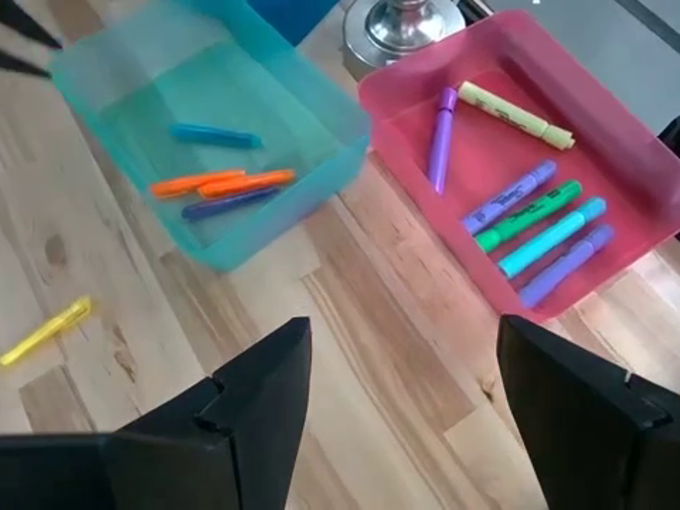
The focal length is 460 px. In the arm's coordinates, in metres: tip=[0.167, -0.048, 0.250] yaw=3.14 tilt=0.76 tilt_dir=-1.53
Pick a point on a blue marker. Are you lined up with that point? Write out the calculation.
Blue marker: at (196, 133)
Going straight down, the gripper lands at: (395, 412)
Offset right in the image ≈ -0.189 m
Offset up in the image ≈ 0.259 m
Image right, in the arm's axes = (cos(yaw), sin(yaw)) = (cos(3.14), sin(3.14)) = (-1.000, 0.002)
Image up, in the arm's axes = (-sin(yaw), cos(yaw)) = (-0.002, -1.000)
Move = offset right × image right + offset up × image up = -0.189 × (-1.000, 0.002) + 0.259 × (-0.002, -1.000) = (0.188, -0.259) m
Target = tip + move = (0.167, -0.048) + (0.188, -0.259) = (0.355, -0.307) m
Distance to move = √(0.188² + (-0.259)²) = 0.320 m
Lined up (within 0.02 m)? 0.320 ≥ 0.02, so no
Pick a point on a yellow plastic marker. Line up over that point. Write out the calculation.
Yellow plastic marker: at (77, 312)
Going straight down, the gripper lands at: (395, 412)
Offset right in the image ≈ -0.265 m
Offset up in the image ≈ 0.079 m
Image right, in the arm's axes = (cos(yaw), sin(yaw)) = (cos(3.14), sin(3.14)) = (-1.000, 0.002)
Image up, in the arm's axes = (-sin(yaw), cos(yaw)) = (-0.002, -1.000)
Move = offset right × image right + offset up × image up = -0.265 × (-1.000, 0.002) + 0.079 × (-0.002, -1.000) = (0.265, -0.080) m
Target = tip + move = (0.167, -0.048) + (0.265, -0.080) = (0.432, -0.128) m
Distance to move = √(0.265² + (-0.080)²) = 0.277 m
Already lined up (within 0.02 m)? 0.277 ≥ 0.02, so no
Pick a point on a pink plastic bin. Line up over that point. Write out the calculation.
Pink plastic bin: at (505, 55)
Going straight down, the gripper lands at: (395, 412)
Offset right in the image ≈ 0.119 m
Offset up in the image ≈ 0.341 m
Image right, in the arm's axes = (cos(yaw), sin(yaw)) = (cos(3.14), sin(3.14)) = (-1.000, 0.002)
Image up, in the arm's axes = (-sin(yaw), cos(yaw)) = (-0.002, -1.000)
Move = offset right × image right + offset up × image up = 0.119 × (-1.000, 0.002) + 0.341 × (-0.002, -1.000) = (-0.120, -0.341) m
Target = tip + move = (0.167, -0.048) + (-0.120, -0.341) = (0.047, -0.389) m
Distance to move = √((-0.120)² + (-0.341)²) = 0.361 m
Already lined up (within 0.02 m)? 0.361 ≥ 0.02, so no
